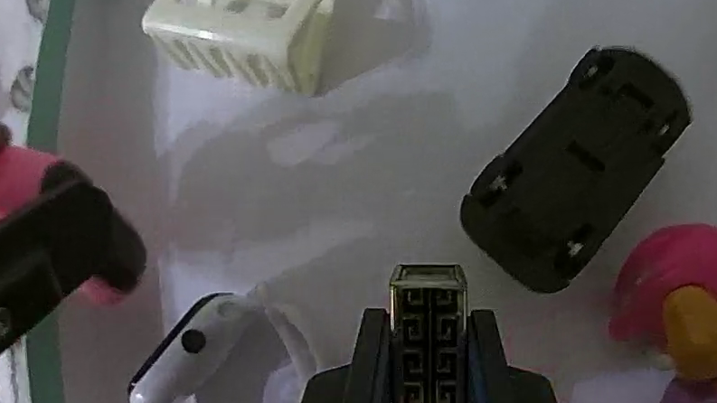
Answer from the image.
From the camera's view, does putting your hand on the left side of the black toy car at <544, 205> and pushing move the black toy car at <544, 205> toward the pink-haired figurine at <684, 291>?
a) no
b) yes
b
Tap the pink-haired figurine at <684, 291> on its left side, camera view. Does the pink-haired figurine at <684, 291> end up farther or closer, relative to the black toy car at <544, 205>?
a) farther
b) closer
a
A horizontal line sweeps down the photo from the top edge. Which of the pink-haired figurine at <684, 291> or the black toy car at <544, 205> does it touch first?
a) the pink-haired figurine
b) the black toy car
b
